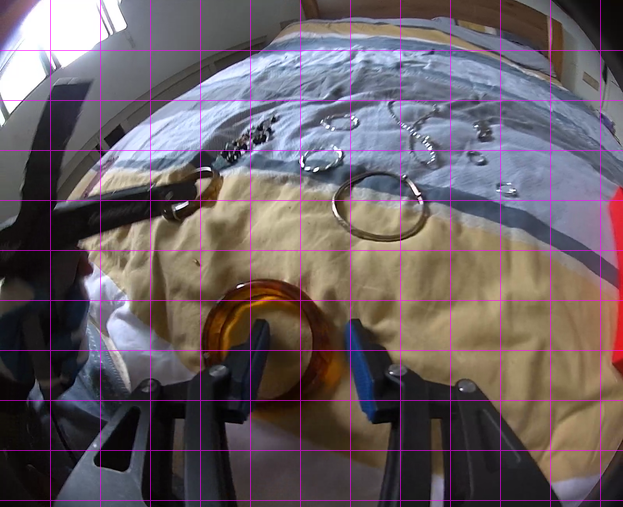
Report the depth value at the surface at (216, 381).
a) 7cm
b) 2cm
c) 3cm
a
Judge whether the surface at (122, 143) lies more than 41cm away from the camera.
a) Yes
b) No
a
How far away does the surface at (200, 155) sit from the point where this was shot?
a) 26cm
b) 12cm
a
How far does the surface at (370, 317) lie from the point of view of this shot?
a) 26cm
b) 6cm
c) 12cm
c
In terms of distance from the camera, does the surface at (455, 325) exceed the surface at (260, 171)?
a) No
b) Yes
a
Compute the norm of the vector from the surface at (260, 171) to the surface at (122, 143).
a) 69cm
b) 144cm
a
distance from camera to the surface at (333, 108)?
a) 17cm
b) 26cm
b
